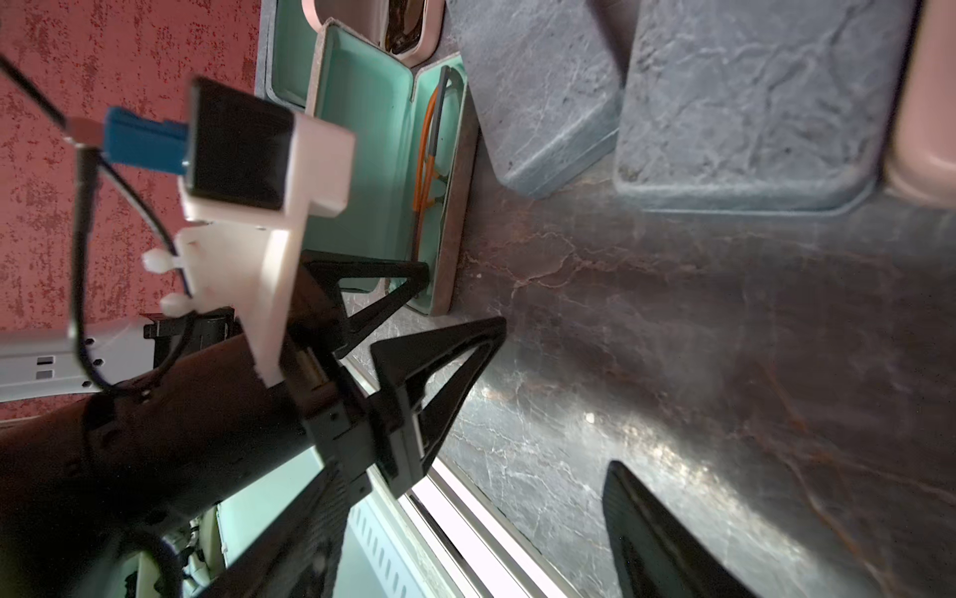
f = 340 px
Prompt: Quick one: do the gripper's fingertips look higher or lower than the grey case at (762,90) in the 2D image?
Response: lower

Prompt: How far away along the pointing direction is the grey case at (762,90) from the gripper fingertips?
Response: 2 inches

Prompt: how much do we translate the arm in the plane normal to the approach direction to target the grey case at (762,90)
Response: right 3 inches / up 4 inches

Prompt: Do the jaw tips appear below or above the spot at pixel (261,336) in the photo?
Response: below

